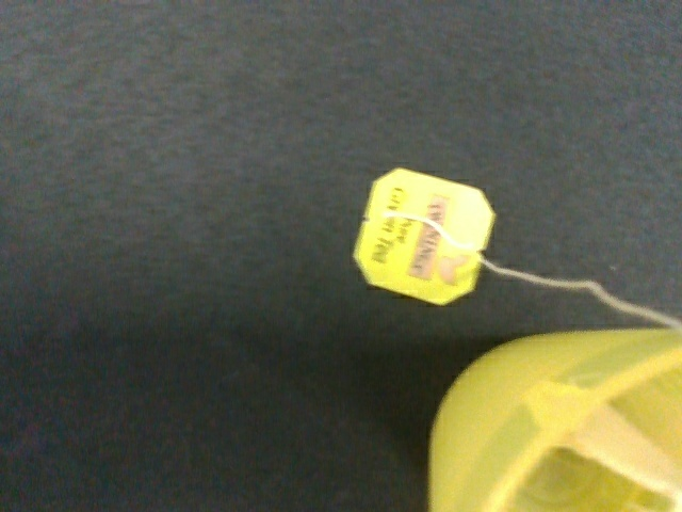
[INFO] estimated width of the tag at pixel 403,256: 2.8 centimetres
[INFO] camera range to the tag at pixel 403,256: 15.5 centimetres
